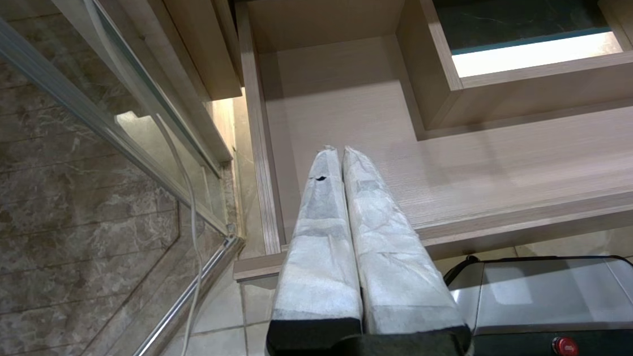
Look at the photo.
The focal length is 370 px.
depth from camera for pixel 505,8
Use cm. about 70 cm
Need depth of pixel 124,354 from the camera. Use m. about 0.68 m
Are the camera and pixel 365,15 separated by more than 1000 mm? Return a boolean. false
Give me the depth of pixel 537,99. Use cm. about 57 cm
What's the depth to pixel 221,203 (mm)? about 779 mm
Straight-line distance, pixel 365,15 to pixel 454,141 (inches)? about 10 in
